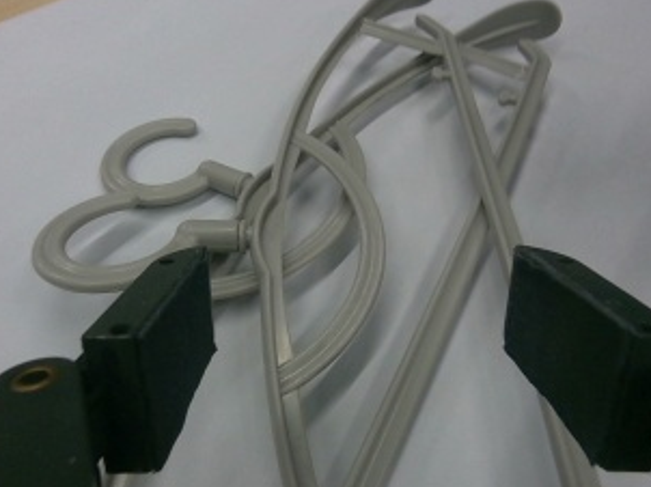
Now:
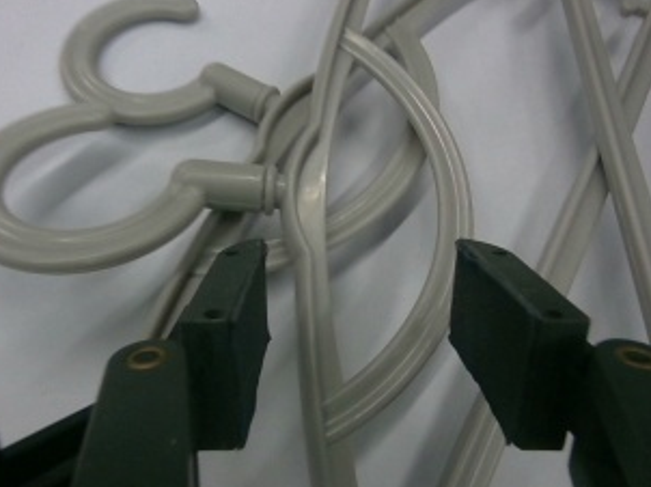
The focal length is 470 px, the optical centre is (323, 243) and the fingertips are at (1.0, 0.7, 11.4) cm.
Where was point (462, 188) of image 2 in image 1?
[378, 228]
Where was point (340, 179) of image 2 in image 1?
[298, 232]
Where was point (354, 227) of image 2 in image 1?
[304, 259]
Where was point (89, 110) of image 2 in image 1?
[121, 196]
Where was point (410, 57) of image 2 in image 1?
[346, 146]
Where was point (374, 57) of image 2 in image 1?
[314, 147]
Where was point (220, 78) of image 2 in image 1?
[211, 170]
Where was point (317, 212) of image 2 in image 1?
[276, 250]
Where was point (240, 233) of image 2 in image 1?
[225, 270]
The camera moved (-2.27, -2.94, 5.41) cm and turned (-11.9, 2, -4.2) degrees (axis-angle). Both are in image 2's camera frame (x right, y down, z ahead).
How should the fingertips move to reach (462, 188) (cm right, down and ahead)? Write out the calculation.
In image 1: (378, 228)
Lens distortion: small
With the camera's turn undone = (378, 228) rotated by (11.9, -2, 4.2) degrees = (367, 132)
Disparity in x = 367 - 462 = -95 px
Pixels from centre = 367 - 323 = 44 px
Depth = (focal length × move right - pixels from centre × move ahead) / disparity = (470 × (-2.27) - 44 × 5.41) / (-95) = (-1066.9 - 238.04) / (-95) = -1304.94 / (-95) = 13.7 cm
Right of the camera = (x - centre x) × depth / focal length = (462 - 323) × 13.7 / 470 = 4.1 cm
Down from the camera = (y - centre y) × depth / focal length = (188 - 243) × 13.7 / 470 = -1.6 cm
From the fingertips = (right, down, depth) - fingertips = (4.1, -1.6, 13.7) - (1.0, 0.7, 11.4) = (3.1, -2.3, 2.3) cm
If I closed now, would that point be between the fingertips? no
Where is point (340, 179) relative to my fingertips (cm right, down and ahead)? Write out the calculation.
In image 1: (298, 232)
Lens distortion: small
With the camera's turn undone = (298, 232) rotated by (11.9, -2, 4.2) degrees = (285, 130)
Disparity in x = 285 - 340 = -55 px
Pixels from centre = 285 - 323 = -38 px
Depth = (focal length × move right - pixels from centre × move ahead) / disparity = (470 × (-2.27) - (-38) × 5.41) / (-55) = (-1066.9 - (-205.58)) / (-55) = -861.32 / (-55) = 15.7 cm
Right of the camera = (x - centre x) × depth / focal length = (340 - 323) × 15.7 / 470 = 0.6 cm
Down from the camera = (y - centre y) × depth / focal length = (179 - 243) × 15.7 / 470 = -2.1 cm
From the fingertips = (right, down, depth) - fingertips = (0.6, -2.1, 15.7) - (1.0, 0.7, 11.4) = (-0.4, -2.8, 4.3) cm
If I closed now, would that point be between the fingertips? no
